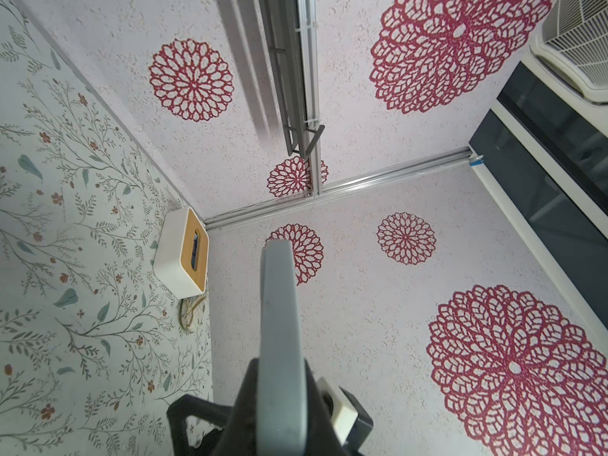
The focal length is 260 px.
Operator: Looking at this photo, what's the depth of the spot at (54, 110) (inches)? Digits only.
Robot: 13.3
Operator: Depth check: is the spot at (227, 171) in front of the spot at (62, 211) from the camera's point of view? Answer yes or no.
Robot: no
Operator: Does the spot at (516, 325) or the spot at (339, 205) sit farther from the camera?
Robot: spot at (339, 205)
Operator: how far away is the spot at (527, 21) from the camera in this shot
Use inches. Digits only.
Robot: 23.7
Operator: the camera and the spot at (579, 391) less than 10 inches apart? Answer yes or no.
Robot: no
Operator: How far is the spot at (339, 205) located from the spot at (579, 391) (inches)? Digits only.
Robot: 28.1
